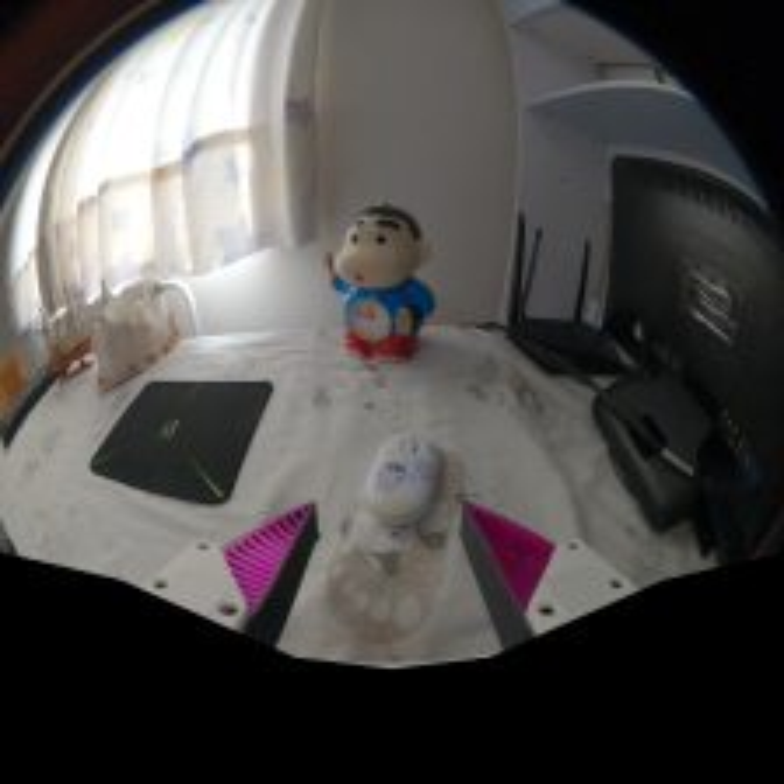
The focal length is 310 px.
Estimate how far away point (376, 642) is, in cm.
15.8
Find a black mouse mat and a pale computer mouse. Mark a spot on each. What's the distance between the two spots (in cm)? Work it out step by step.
Black mouse mat: pixel (190, 439), depth ≈ 30.7 cm
Pale computer mouse: pixel (397, 495), depth ≈ 24.4 cm
Difference in the image plane ≈ 24.9 cm
Depth difference = 30.7 - 24.4 = 6.3 cm
Distance = √(difference in the image plane² + depth difference²) = √(24.9² + 6.3²) = 25.7 cm
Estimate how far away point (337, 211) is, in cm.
63.4
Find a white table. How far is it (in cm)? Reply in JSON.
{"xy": [351, 393], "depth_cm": 38.8}
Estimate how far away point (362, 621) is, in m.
0.17
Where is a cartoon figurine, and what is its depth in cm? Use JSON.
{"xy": [383, 281], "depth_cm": 36.9}
